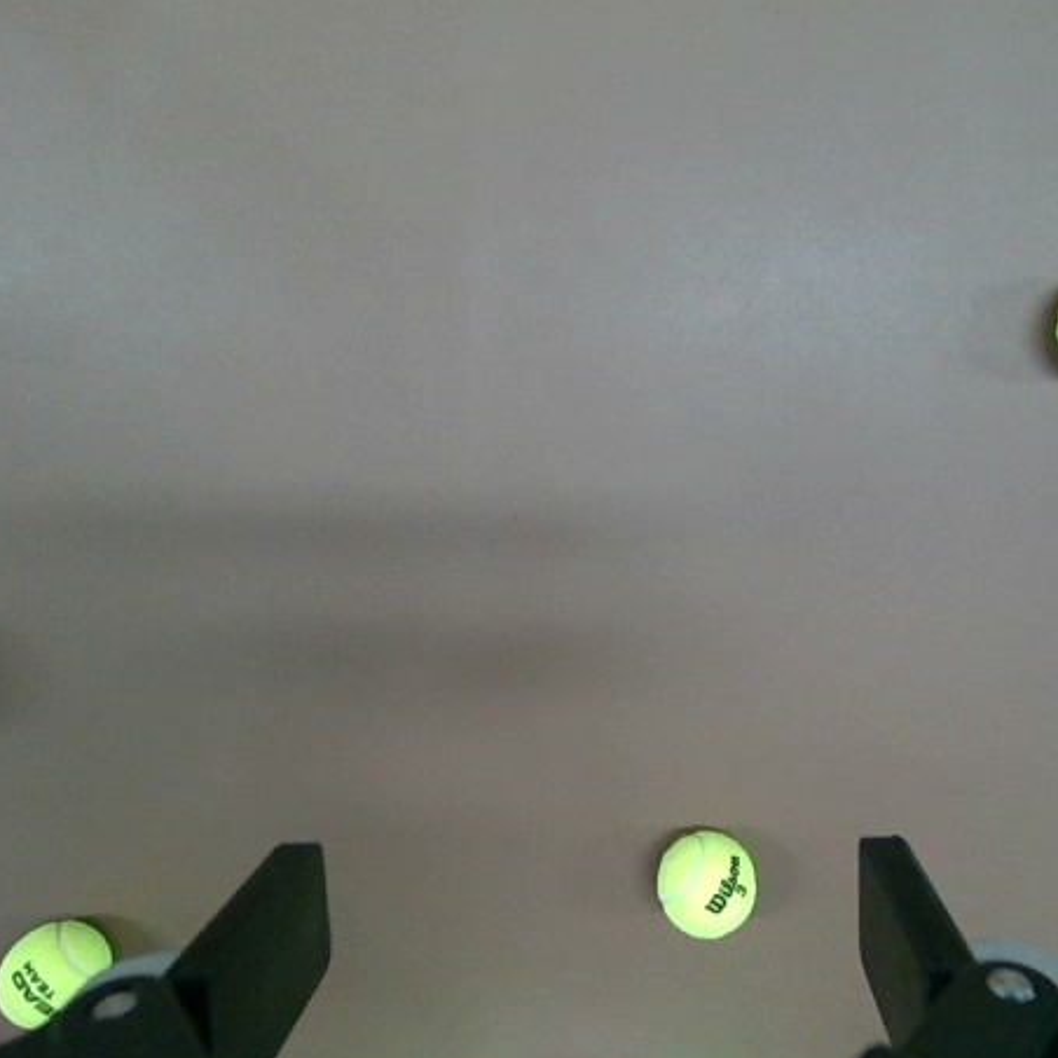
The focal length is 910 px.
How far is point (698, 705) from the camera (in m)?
0.637
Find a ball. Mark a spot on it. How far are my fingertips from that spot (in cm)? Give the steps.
Where the fingertips would meet: at (593, 853), depth ≈ 16.4 cm
Ball: at (708, 881), depth ≈ 60.0 cm
Ahead = object depth - fingertip depth = 60.0 - 16.4 = 43.6 cm
Right of the fingertips ≈ 4.7 cm
Down from the fingertips ≈ 17.8 cm
Straight-line distance = √(ahead² + right² + down²) = √(43.6² + 4.7² + 17.8²) = 47.3 cm
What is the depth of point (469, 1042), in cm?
68.0
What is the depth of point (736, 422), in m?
0.606
